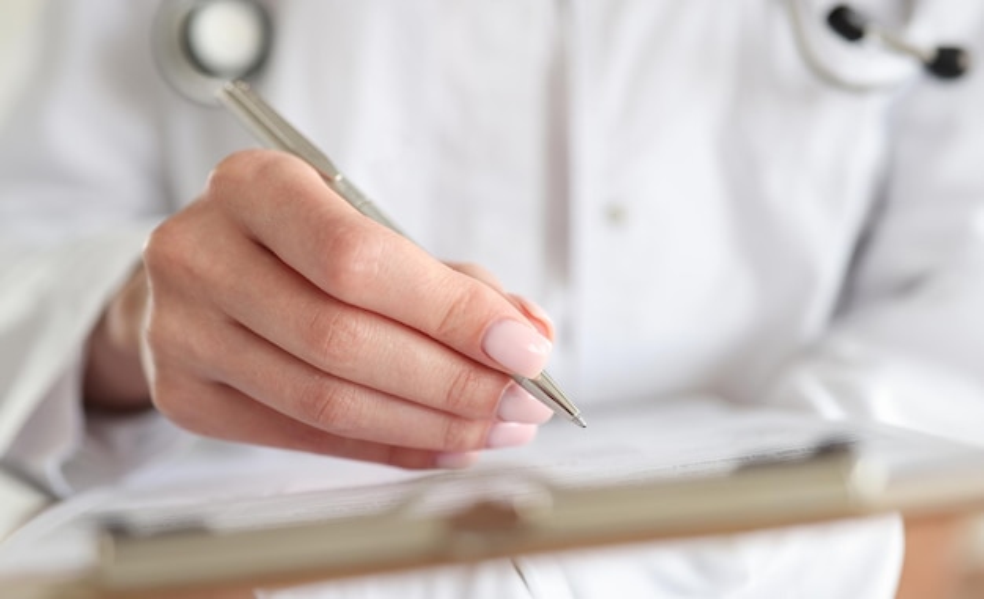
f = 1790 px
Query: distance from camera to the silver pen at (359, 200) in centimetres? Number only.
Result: 43.2
